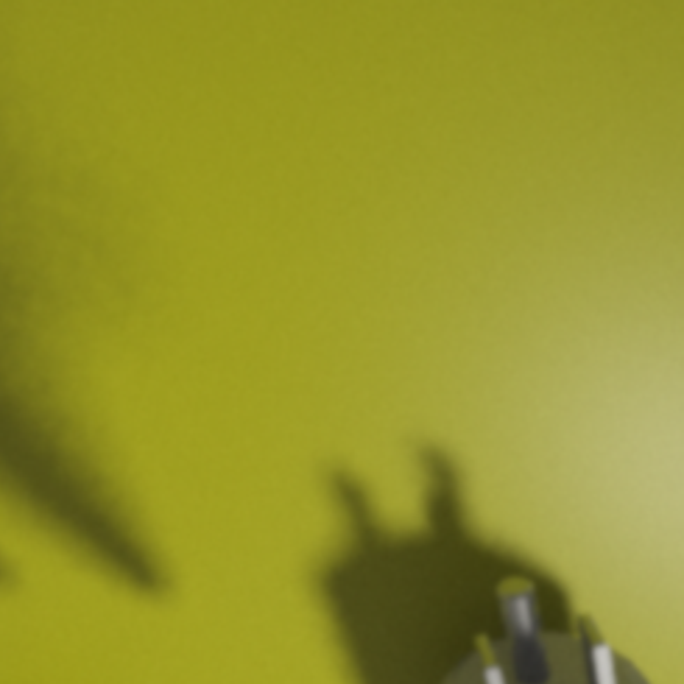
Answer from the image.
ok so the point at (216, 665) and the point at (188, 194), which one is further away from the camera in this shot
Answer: point at (216, 665)
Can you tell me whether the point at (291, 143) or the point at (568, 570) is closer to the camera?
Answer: point at (291, 143)
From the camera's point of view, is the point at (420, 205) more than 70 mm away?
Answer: yes
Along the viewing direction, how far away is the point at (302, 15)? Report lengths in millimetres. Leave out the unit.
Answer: 94
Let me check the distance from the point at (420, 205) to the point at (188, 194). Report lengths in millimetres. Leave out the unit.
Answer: 28
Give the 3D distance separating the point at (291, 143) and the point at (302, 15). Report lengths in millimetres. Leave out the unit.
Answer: 13
